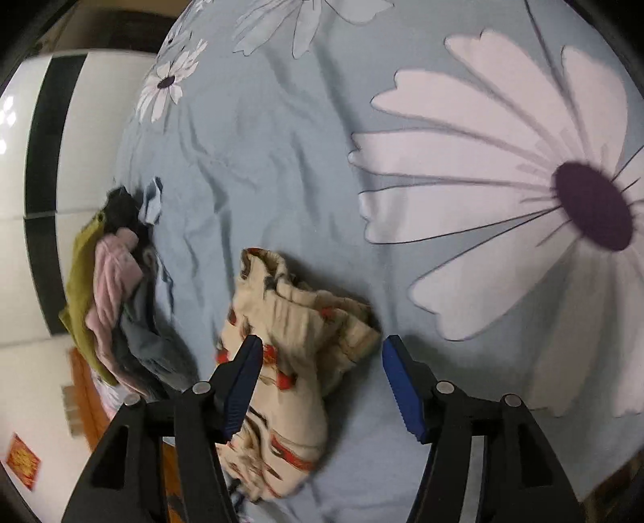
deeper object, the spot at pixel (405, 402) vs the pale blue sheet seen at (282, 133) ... pale blue sheet seen at (282, 133)
